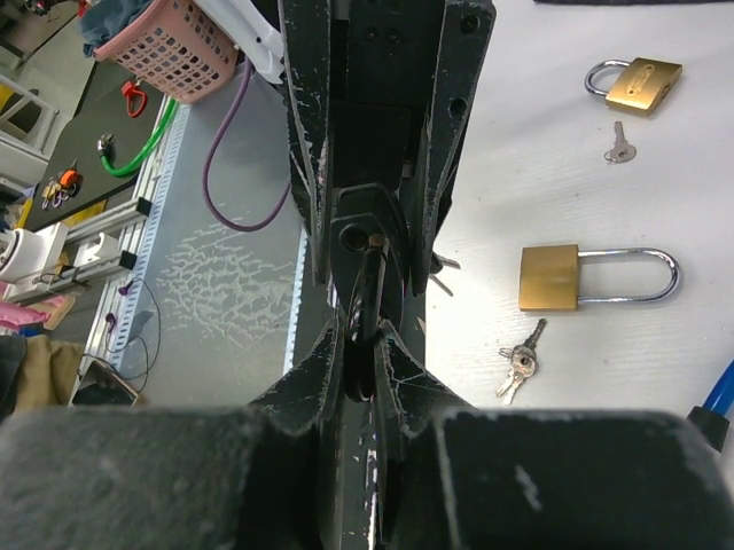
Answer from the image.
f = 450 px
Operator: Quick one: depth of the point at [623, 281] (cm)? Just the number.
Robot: 35.1
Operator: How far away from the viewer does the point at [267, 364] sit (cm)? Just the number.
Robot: 51.6
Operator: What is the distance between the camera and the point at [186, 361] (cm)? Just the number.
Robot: 59.7
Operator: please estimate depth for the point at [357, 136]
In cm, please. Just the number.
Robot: 19.2
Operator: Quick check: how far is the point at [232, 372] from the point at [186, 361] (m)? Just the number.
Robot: 0.096
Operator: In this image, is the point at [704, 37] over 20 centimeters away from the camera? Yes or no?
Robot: Yes.
